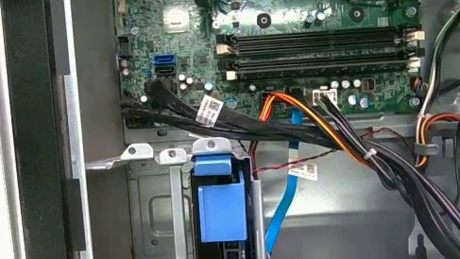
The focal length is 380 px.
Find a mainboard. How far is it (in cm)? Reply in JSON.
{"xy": [234, 13], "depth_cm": 30.4}
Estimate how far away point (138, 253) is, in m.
0.330
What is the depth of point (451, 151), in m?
0.265
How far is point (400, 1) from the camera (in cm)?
29.7
